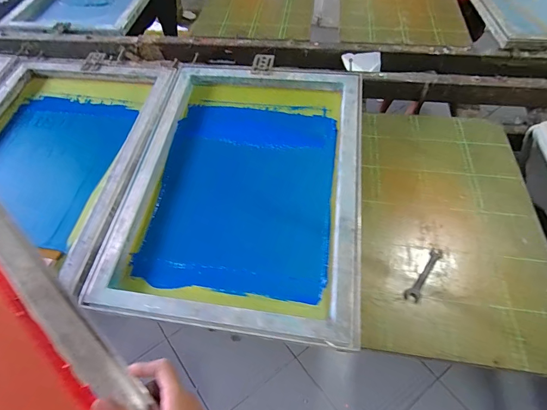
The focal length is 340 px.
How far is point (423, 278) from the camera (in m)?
0.60
